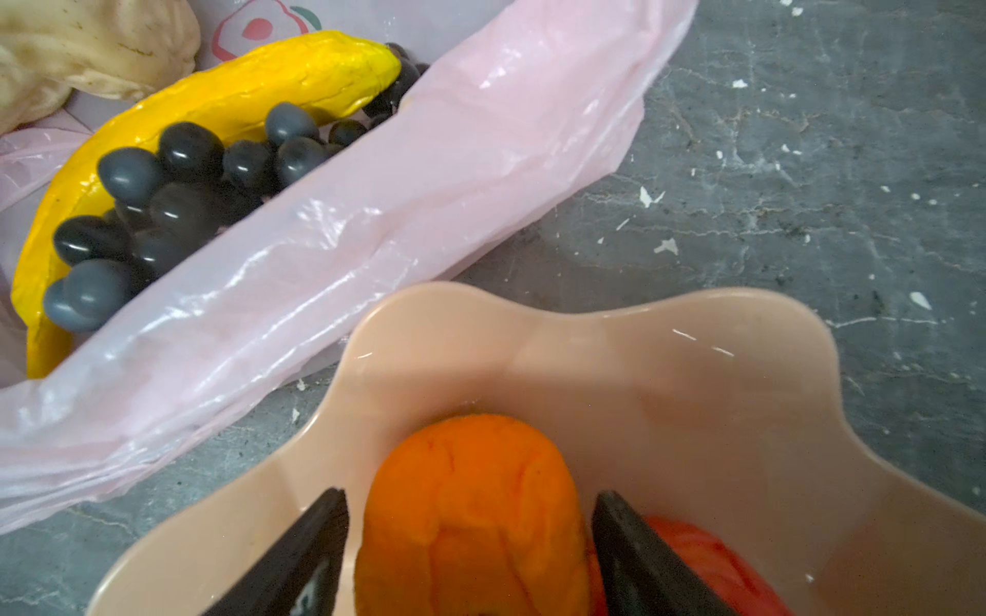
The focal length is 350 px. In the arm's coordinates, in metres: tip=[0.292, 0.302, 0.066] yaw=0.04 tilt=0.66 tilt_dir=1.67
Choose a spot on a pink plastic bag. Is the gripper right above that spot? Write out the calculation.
Pink plastic bag: pixel (518, 120)
Spot straight below the gripper: (468, 505)
Offset right in the picture ≈ 0.015 m
Offset up in the picture ≈ 0.093 m
Picture right, in the arm's axes = (cos(yaw), sin(yaw)) = (cos(0.04), sin(0.04)) = (0.999, 0.040)
Picture up, in the arm's axes = (-sin(yaw), cos(yaw)) = (-0.040, 0.999)
Move = offset right × picture right + offset up × picture up = 0.015 × (0.999, 0.040) + 0.093 × (-0.040, 0.999) = (0.011, 0.094) m
New position = tip + move = (0.292, 0.302) + (0.011, 0.094) = (0.303, 0.396) m
Length of the move = √(0.011² + 0.094²) = 0.095 m
Lined up (within 0.02 m)? 0.095 ≥ 0.02, so no
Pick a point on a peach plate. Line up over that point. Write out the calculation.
Peach plate: pixel (683, 396)
Spot straight below the gripper: (468, 505)
Offset right in the picture ≈ 0.070 m
Offset up in the picture ≈ 0.026 m
Picture right, in the arm's axes = (cos(yaw), sin(yaw)) = (cos(0.04), sin(0.04)) = (0.999, 0.040)
Picture up, in the arm's axes = (-sin(yaw), cos(yaw)) = (-0.040, 0.999)
Move = offset right × picture right + offset up × picture up = 0.070 × (0.999, 0.040) + 0.026 × (-0.040, 0.999) = (0.069, 0.029) m
New position = tip + move = (0.292, 0.302) + (0.069, 0.029) = (0.361, 0.331) m
Length of the move = √(0.069² + 0.029²) = 0.075 m
Lined up already (within 0.02 m)? 0.075 ≥ 0.02, so no
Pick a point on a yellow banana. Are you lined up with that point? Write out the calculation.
Yellow banana: pixel (326, 71)
Spot straight below the gripper: (468, 505)
Offset right in the picture ≈ -0.053 m
Offset up in the picture ≈ 0.138 m
Picture right, in the arm's axes = (cos(yaw), sin(yaw)) = (cos(0.04), sin(0.04)) = (0.999, 0.040)
Picture up, in the arm's axes = (-sin(yaw), cos(yaw)) = (-0.040, 0.999)
Move = offset right × picture right + offset up × picture up = -0.053 × (0.999, 0.040) + 0.138 × (-0.040, 0.999) = (-0.058, 0.136) m
New position = tip + move = (0.292, 0.302) + (-0.058, 0.136) = (0.234, 0.438) m
Length of the move = √((-0.058)² + 0.136²) = 0.148 m
Lined up (within 0.02 m)? 0.148 ≥ 0.02, so no
